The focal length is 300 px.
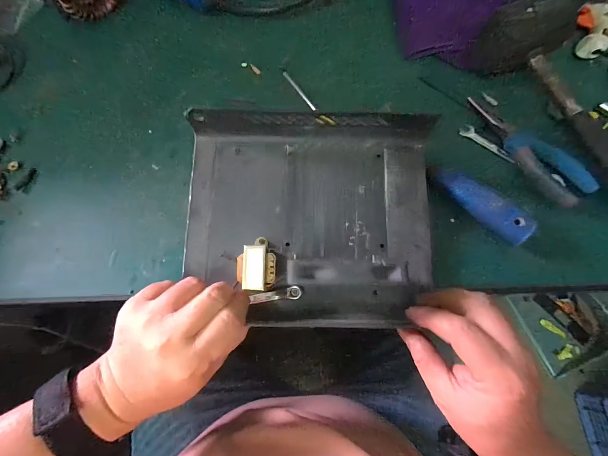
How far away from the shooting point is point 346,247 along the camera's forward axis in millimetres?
275

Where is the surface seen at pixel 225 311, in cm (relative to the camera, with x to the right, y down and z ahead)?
(-5.4, 5.8, 20.6)

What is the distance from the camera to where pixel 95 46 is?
0.396 meters

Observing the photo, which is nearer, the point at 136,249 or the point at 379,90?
the point at 136,249

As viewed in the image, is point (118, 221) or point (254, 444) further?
point (118, 221)

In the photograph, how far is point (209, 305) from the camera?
0.206 metres

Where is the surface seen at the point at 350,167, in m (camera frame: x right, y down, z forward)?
(0.045, -0.060, 0.292)

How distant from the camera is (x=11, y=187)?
0.325 metres

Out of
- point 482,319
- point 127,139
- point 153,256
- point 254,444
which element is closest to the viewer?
point 482,319

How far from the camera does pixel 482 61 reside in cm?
36.1

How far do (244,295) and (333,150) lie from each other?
0.532 ft

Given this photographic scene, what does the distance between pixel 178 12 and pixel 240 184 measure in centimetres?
30.4

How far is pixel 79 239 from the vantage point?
0.302 metres

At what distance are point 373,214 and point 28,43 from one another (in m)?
0.516

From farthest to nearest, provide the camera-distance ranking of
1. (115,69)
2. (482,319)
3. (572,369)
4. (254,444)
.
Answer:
(572,369) → (115,69) → (254,444) → (482,319)

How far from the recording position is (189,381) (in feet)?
0.639

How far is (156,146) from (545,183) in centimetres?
42.2

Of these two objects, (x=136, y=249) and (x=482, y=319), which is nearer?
(x=482, y=319)

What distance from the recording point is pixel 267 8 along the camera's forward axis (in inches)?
15.64

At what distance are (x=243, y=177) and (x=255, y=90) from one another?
0.151 metres

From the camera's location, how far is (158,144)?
0.344m

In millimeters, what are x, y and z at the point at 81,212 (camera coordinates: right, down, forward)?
(-235, -17, 314)

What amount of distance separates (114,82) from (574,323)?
4.920 ft
